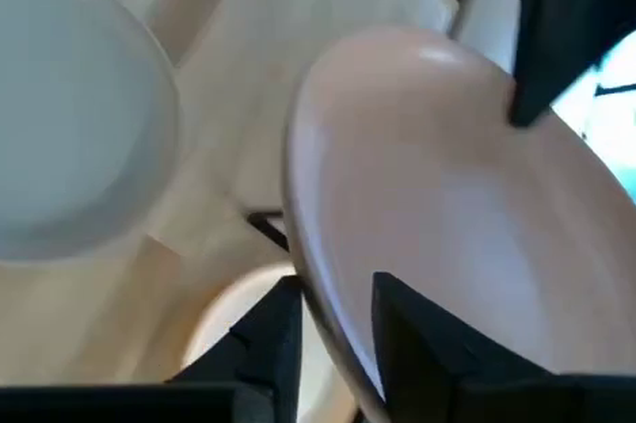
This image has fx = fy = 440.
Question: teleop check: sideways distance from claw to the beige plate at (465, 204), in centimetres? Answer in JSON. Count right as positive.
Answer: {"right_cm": 6.1}

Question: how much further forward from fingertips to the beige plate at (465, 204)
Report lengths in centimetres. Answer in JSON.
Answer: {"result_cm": 8.2}

